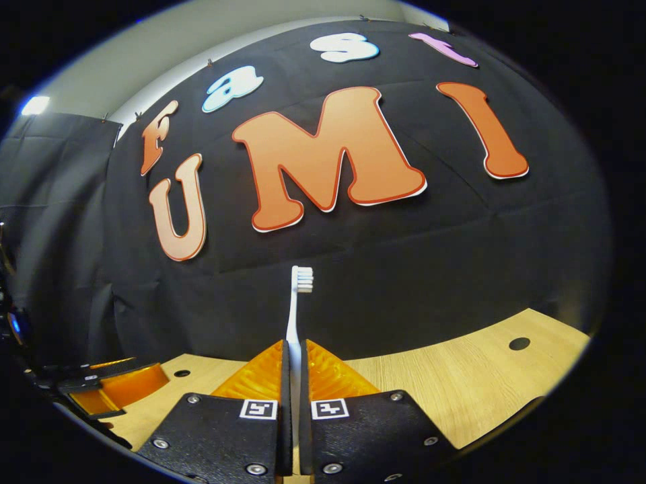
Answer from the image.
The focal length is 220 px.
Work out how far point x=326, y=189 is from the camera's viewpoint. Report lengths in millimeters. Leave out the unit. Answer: 381
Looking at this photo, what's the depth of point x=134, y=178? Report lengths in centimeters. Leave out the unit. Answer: 53.6
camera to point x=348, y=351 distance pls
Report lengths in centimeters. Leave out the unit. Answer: 41.3
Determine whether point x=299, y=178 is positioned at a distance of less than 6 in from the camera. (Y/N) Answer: N
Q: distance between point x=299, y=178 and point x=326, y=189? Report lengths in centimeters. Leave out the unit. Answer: 5.8
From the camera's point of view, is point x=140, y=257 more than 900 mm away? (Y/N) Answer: N
